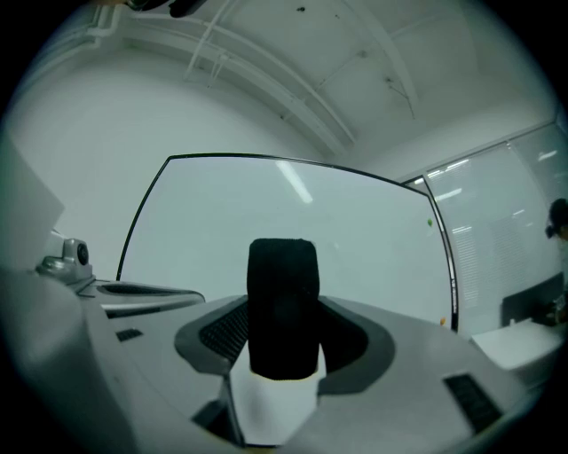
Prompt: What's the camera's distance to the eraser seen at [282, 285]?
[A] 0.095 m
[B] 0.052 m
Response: A

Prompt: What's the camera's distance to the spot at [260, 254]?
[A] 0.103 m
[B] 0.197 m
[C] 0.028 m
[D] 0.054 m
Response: A

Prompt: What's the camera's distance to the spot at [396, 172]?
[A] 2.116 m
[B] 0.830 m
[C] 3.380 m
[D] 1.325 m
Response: D

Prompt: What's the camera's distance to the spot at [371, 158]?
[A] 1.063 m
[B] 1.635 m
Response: B

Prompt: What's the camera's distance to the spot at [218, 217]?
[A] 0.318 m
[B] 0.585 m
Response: A

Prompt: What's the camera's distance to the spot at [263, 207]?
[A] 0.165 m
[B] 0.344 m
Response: B

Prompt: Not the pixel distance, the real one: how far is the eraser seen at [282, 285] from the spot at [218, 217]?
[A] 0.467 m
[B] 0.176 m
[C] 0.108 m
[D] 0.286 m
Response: D

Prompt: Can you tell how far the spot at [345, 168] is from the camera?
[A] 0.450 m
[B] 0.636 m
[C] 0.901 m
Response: A

